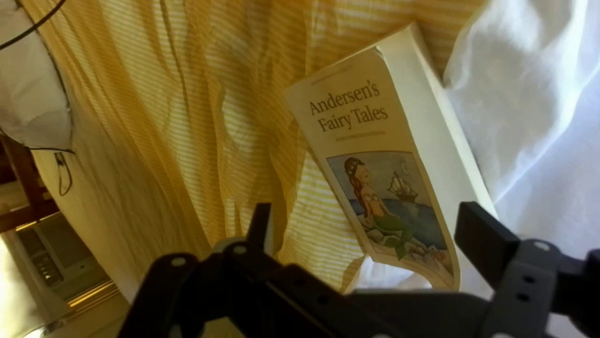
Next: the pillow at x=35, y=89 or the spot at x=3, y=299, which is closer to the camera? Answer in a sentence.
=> From the camera's viewpoint, the closer of the pillow at x=35, y=89 and the spot at x=3, y=299 is the pillow at x=35, y=89.
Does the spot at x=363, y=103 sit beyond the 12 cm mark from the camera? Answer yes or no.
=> Yes.
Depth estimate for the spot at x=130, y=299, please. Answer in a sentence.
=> From the lens, the spot at x=130, y=299 is about 140.9 cm away.
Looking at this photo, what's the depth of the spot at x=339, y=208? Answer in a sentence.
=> The spot at x=339, y=208 has a depth from the camera of 34.1 cm.
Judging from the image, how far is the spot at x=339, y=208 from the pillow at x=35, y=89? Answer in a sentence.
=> The Euclidean distance from the spot at x=339, y=208 to the pillow at x=35, y=89 measures 102.6 cm.
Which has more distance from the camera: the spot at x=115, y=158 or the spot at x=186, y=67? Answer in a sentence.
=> Measured from the camera, the farther of the spot at x=186, y=67 and the spot at x=115, y=158 is the spot at x=115, y=158.
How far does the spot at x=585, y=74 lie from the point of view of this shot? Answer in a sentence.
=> The distance from the camera to the spot at x=585, y=74 is 18.5 cm.
